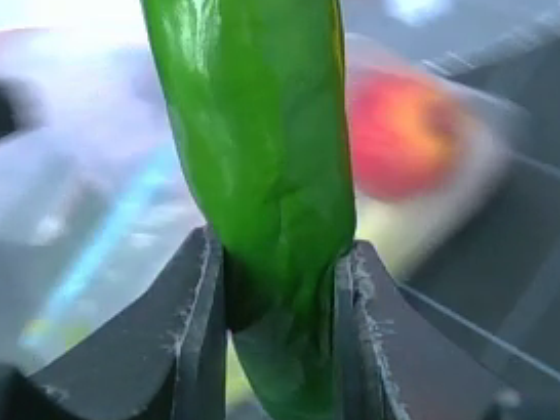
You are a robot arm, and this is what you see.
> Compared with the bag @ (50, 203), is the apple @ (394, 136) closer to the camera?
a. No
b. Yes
b
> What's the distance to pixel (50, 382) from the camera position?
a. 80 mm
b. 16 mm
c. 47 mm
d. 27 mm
a
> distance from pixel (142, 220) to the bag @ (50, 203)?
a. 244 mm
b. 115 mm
b
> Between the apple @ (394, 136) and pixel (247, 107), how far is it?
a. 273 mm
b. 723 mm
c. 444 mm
a
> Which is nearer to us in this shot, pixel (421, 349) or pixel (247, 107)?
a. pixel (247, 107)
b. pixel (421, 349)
b
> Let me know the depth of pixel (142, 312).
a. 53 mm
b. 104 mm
b
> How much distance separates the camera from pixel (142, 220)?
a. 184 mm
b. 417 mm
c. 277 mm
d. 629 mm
d
